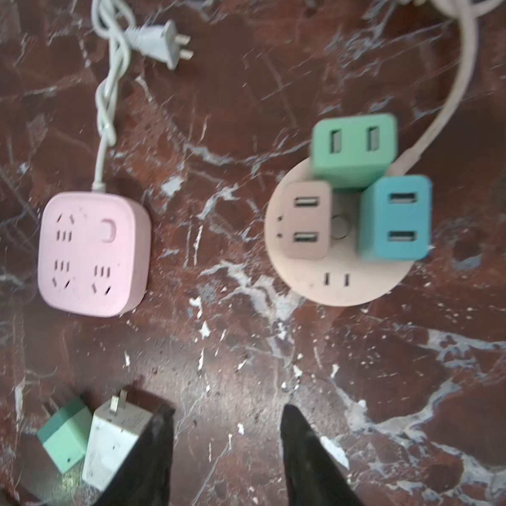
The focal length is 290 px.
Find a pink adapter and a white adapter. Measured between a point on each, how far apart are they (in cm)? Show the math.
Pink adapter: at (95, 229), depth: about 24.4 cm
White adapter: at (120, 418), depth: about 24.5 cm
Offset in the image plane: about 15.4 cm
Depth offset = 24.5 - 24.4 = 0.1 cm
Total distance = sqrt(offset in the image plane^2 + depth offset^2) = sqrt(15.4^2 + 0.1^2) = 15.4 cm
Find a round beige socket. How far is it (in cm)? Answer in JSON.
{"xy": [339, 280], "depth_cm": 19.4}
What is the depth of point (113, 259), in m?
0.239
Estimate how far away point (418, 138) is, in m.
0.207
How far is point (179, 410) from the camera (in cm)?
25.6
